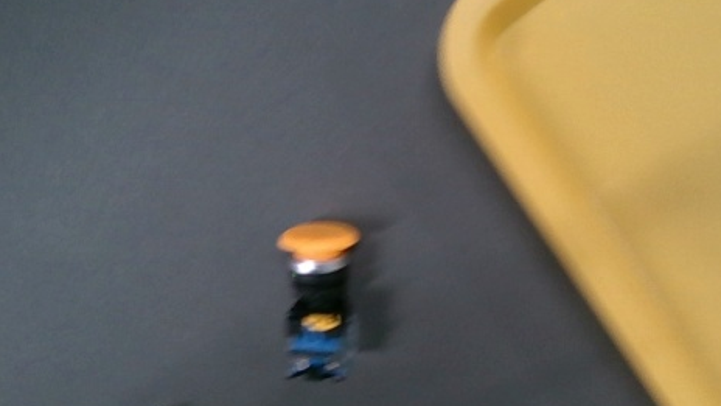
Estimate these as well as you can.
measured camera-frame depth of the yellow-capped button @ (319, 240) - 12 inches
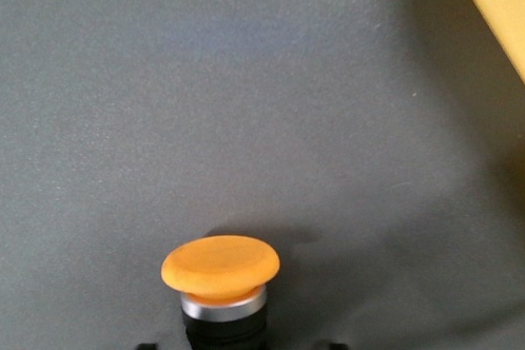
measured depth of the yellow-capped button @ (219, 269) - 5 inches
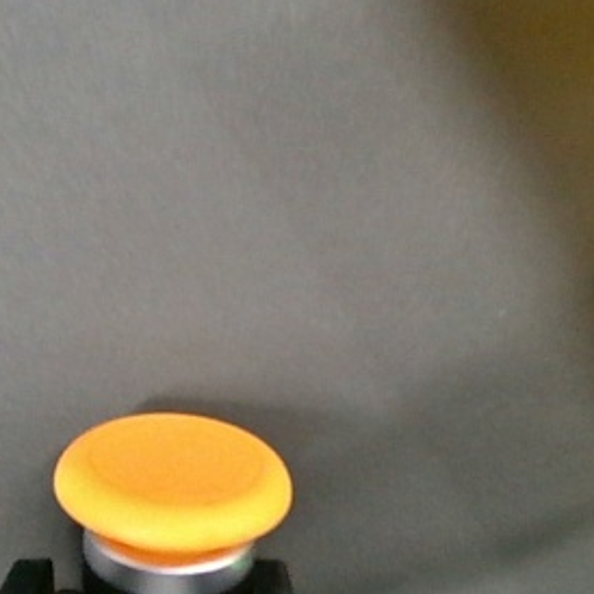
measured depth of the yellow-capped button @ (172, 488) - 5 inches
